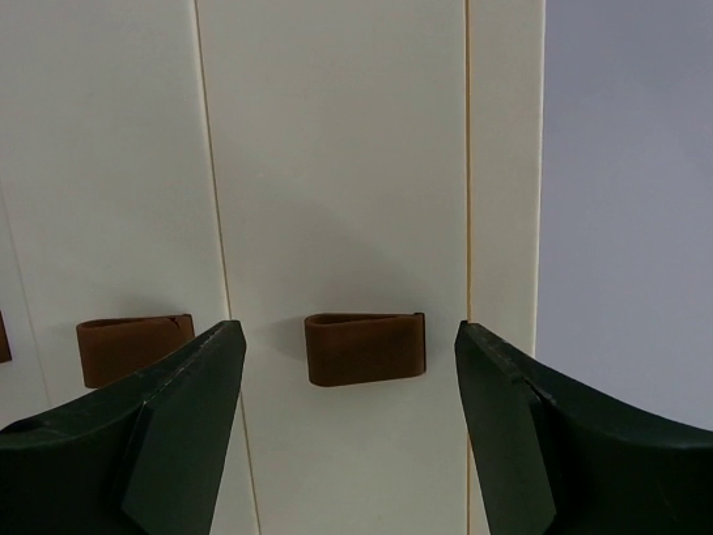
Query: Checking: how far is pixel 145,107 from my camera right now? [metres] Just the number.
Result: 0.152
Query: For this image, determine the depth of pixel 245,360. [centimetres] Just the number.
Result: 16.8
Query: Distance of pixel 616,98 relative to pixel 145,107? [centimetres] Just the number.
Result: 40.7
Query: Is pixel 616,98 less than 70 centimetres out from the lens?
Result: yes
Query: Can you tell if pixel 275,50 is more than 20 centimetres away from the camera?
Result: no
